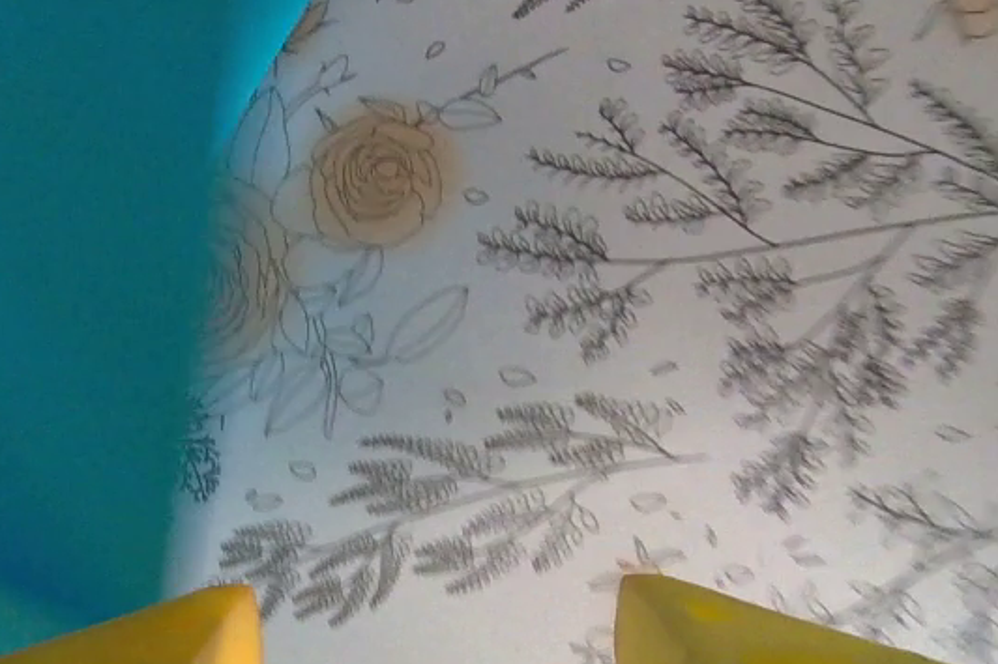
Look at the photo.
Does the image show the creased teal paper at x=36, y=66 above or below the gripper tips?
The creased teal paper at x=36, y=66 appears above the gripper tips in the image.

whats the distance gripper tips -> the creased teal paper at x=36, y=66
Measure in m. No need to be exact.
Around 0.13 metres, I'd say.

